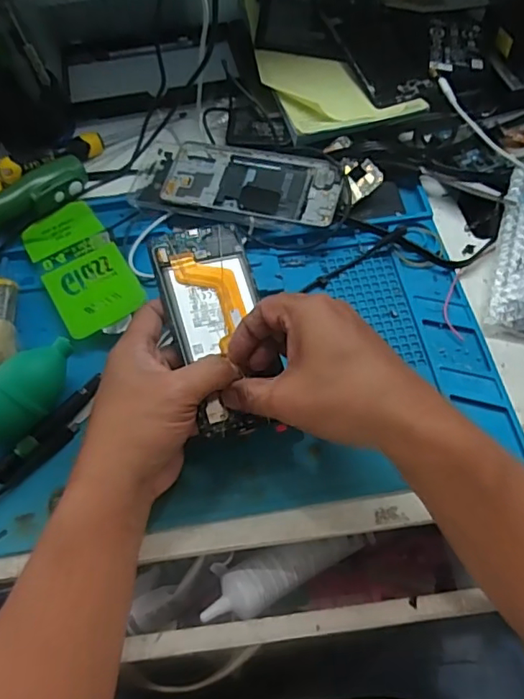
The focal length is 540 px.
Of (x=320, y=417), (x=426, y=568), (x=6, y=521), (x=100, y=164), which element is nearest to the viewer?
(x=320, y=417)

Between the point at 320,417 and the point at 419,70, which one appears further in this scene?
the point at 419,70

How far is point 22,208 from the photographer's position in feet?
1.62

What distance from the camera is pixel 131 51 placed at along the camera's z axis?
0.63 meters

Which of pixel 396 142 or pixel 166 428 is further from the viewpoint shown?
pixel 396 142

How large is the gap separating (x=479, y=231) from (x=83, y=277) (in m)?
0.37

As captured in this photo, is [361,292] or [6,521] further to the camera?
[361,292]

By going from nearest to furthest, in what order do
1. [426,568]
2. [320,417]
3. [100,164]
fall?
1. [320,417]
2. [426,568]
3. [100,164]

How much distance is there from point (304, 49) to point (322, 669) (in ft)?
2.04

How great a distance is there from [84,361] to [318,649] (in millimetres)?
348

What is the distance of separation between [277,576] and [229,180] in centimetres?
35.3

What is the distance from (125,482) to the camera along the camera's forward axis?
322mm

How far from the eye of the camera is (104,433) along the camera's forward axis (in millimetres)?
323

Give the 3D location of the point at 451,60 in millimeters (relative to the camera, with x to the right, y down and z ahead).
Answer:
(201, -307, 578)

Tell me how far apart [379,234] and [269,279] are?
0.11 metres

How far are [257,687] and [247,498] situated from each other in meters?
0.23

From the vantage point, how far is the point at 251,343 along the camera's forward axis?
0.38 metres

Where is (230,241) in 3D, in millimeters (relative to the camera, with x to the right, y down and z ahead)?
(-25, -85, 426)

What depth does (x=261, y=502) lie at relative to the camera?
15.48 inches

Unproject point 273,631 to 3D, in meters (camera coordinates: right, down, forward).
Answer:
(0.008, 0.194, 0.370)

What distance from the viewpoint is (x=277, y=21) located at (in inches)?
22.72

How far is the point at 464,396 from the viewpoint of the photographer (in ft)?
1.40

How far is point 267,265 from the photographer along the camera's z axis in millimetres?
490
